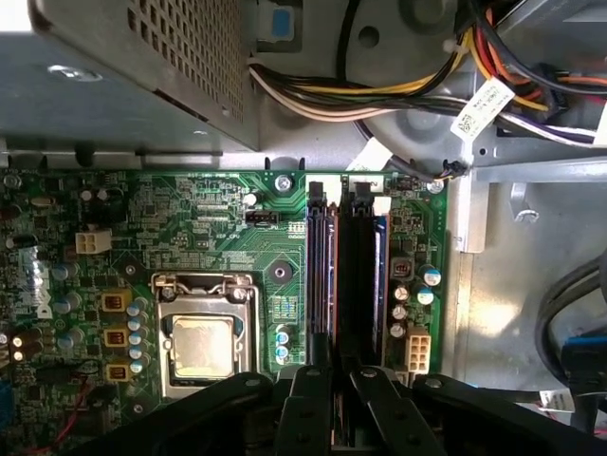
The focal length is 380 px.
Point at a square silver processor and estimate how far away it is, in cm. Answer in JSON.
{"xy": [203, 337], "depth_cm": 18.6}
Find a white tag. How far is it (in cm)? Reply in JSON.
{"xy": [494, 94], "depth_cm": 14.5}
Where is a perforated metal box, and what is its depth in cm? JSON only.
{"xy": [174, 90], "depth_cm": 7.2}
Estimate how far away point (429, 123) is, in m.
0.18
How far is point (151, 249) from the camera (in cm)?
18.5
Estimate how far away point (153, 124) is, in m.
0.10
